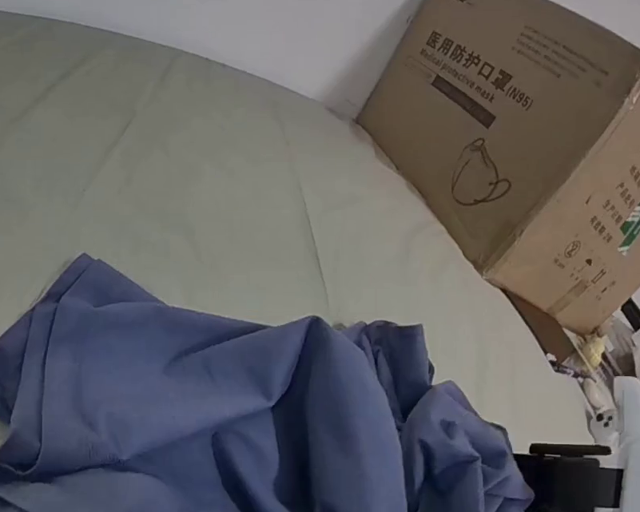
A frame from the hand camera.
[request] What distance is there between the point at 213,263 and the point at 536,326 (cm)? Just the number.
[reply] 66.4
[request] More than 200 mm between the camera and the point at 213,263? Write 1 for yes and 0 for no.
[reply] 1
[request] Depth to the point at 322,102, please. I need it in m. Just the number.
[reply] 1.172
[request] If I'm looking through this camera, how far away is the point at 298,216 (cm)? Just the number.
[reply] 50.8
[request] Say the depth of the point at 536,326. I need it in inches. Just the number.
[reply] 31.3
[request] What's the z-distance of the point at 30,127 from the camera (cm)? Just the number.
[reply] 37.9
